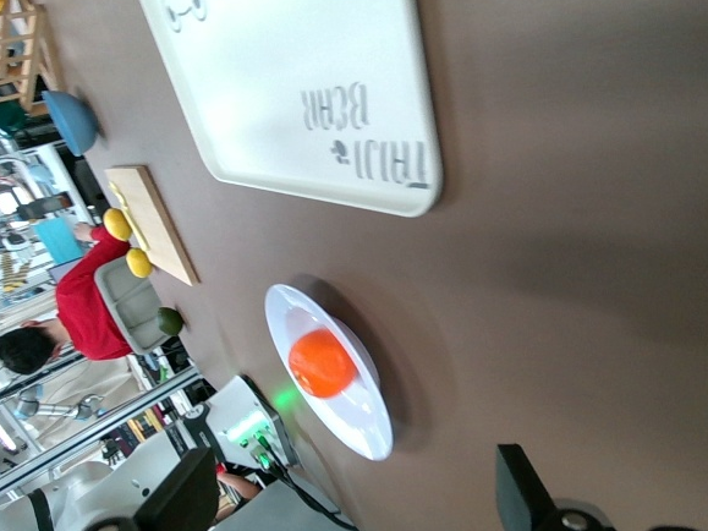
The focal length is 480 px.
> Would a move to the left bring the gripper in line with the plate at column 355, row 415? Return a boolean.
True
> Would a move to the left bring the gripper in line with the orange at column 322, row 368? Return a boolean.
True
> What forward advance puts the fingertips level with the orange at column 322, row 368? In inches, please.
12.2 in.
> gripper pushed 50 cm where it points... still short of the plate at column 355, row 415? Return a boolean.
False
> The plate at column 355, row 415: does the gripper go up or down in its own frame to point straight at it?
Down.
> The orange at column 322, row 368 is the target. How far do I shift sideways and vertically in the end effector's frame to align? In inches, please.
2.1 in left; 2.6 in down.
